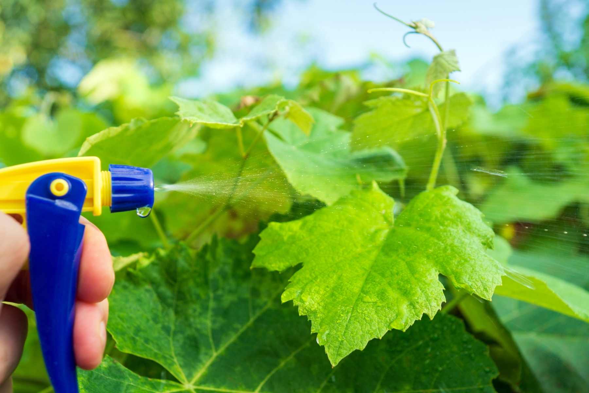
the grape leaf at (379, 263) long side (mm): 73
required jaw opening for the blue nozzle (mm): 16
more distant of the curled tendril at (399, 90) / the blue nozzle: curled tendril
